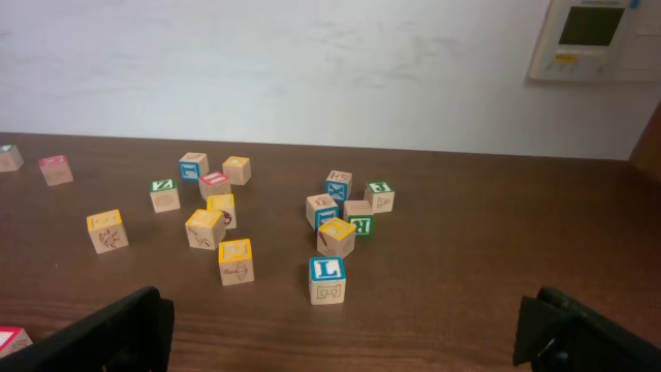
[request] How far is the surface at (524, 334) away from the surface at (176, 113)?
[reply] Somewhere around 64.8 cm.
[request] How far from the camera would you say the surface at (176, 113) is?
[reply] Looks like 61.7 cm.
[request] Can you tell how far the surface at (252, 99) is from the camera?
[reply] About 60.4 cm.
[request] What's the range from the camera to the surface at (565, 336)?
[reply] 7.3 cm.
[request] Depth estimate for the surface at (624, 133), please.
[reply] It's about 61.7 cm away.
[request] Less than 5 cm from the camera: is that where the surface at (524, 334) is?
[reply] nope
